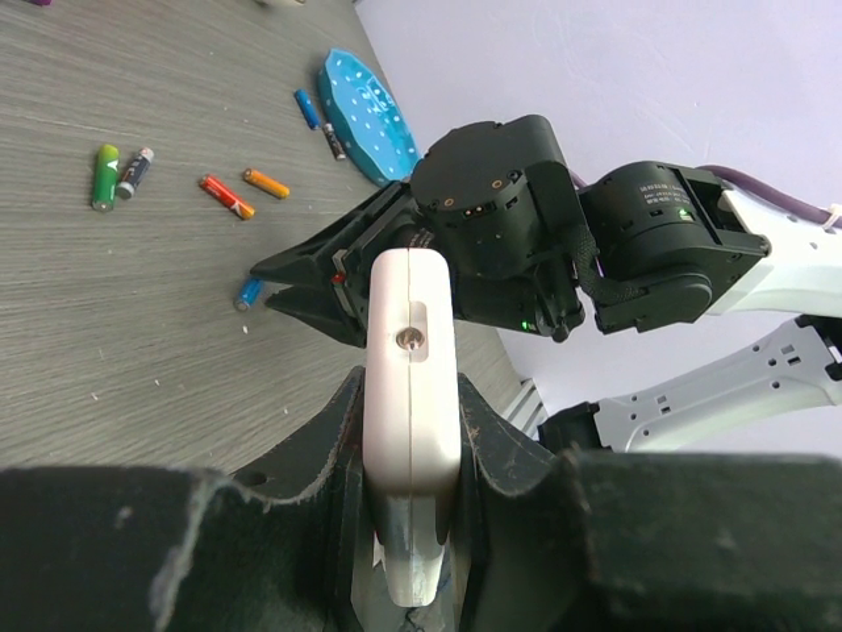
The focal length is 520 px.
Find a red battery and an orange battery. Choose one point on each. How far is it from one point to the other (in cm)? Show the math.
Red battery: at (208, 183), depth ~ 36.3 cm
Orange battery: at (253, 177), depth ~ 41.0 cm
Offset across the image ~ 2.4 cm
Depth offset = 41.0 - 36.3 = 4.7 cm
Distance = sqrt(offset across the image**2 + depth offset**2) = sqrt(2.4**2 + 4.7**2) = 5.3 cm
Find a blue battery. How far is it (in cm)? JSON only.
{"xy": [303, 98], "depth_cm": 53.6}
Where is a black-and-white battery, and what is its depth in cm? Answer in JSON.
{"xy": [136, 170], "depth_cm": 31.0}
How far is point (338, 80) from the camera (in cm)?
62.9
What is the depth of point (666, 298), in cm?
25.0
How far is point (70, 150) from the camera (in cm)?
28.6
